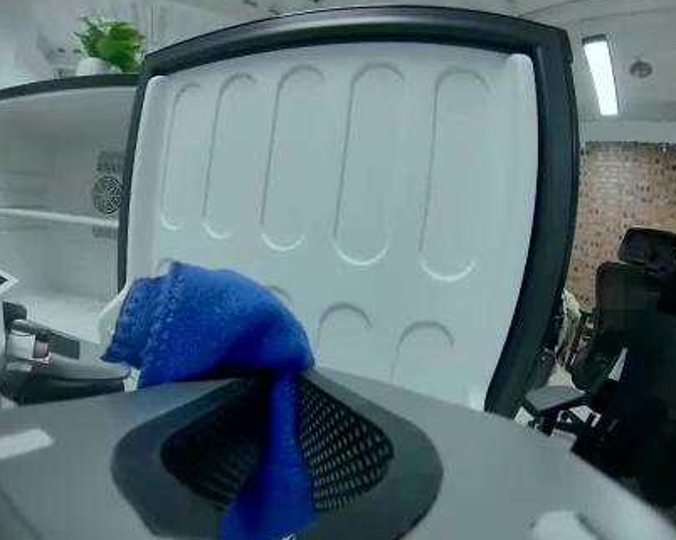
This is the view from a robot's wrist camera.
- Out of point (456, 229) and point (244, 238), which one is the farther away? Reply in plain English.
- Looks like point (244, 238).
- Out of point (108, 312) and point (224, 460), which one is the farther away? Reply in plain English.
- Looks like point (108, 312).
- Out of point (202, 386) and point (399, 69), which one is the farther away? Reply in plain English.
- Looks like point (399, 69).
